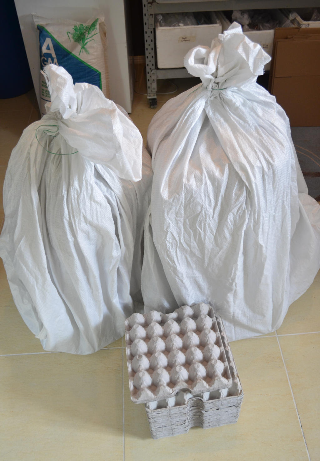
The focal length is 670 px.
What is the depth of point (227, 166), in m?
2.11
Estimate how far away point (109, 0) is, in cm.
309.5
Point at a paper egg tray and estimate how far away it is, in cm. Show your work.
Location: (197, 405)
Opposite edges: (151, 432), (240, 381)
Span in pixels = √((240 - 151)² + (432 - 381)²) = 103 px
Physical span ≈ 31.8 cm
Depth = focal length × physical span / span in pixels = 670 × 31.8 / 103 = 206.9 cm
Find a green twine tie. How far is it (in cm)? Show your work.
Location: (54, 135)
Opposite edges: (40, 125), (66, 155)
Span in pixels = √((66 - 40)² + (155 - 125)²) = 40 px
Physical span ≈ 12.8 cm
Depth = focal length × physical span / span in pixels = 670 × 12.8 / 40 = 214.4 cm
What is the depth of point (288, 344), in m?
2.42
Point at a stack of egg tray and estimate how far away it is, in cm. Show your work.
Location: (182, 370)
Opposite edges: (156, 311), (207, 428)
Span in pixels = √((207 - 156)² + (428 - 311)²) = 128 px
Physical span ≈ 39.8 cm
Depth = focal length × physical span / span in pixels = 670 × 39.8 / 128 = 208.3 cm
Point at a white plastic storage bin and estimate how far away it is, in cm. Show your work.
Location: (257, 34)
Opposite edges: (215, 12), (272, 38)
Span in pixels = √((272 - 215)² + (38 - 12)²) = 63 px
Physical span ≈ 30.0 cm
Depth = focal length × physical span / span in pixels = 670 × 30.0 / 63 = 319.0 cm
